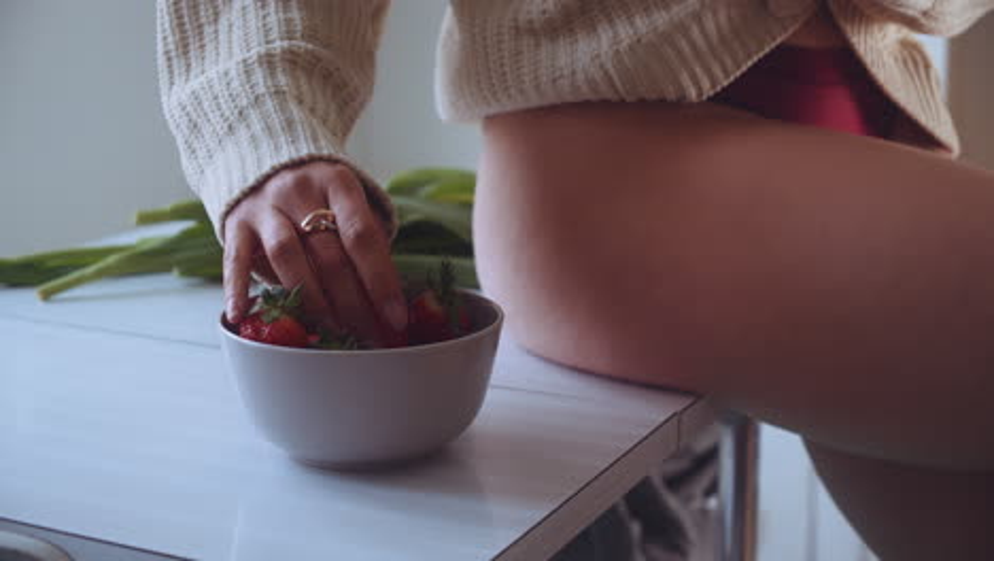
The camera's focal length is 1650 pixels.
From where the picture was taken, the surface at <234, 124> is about 0.844 m away.
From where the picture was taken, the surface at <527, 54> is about 0.934 m away.
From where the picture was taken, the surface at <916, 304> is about 0.818 m away.
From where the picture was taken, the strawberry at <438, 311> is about 0.808 m away.
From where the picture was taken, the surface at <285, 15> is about 0.866 m away.
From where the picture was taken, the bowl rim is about 0.760 m away.
